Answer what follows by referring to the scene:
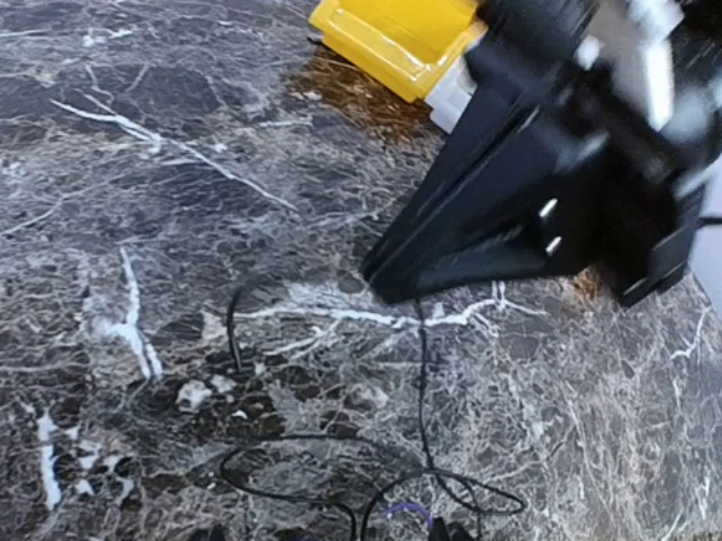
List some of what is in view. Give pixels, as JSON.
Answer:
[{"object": "thin black cable", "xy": [424, 415]}]

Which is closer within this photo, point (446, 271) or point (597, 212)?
point (597, 212)

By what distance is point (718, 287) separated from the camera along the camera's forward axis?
1.894 ft

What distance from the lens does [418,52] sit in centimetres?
50.7

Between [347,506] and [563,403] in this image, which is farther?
[563,403]

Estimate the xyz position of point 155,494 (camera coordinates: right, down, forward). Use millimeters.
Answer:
(-81, 90, 176)

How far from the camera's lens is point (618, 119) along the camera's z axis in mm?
139

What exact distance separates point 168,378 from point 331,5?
33.3 centimetres

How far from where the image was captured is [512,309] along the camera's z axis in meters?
0.337

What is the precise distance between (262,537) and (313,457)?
44 millimetres

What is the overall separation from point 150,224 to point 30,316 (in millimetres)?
81

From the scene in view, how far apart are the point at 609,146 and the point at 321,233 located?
187 millimetres

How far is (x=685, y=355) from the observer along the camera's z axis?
0.428 metres

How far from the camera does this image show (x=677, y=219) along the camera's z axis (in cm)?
12.5

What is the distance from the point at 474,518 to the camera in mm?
233

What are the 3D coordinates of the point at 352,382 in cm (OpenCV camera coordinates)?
(-0.4, 5.6, 24.8)

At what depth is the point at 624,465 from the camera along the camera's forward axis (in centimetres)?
30.4

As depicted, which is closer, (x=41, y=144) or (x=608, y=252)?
(x=608, y=252)
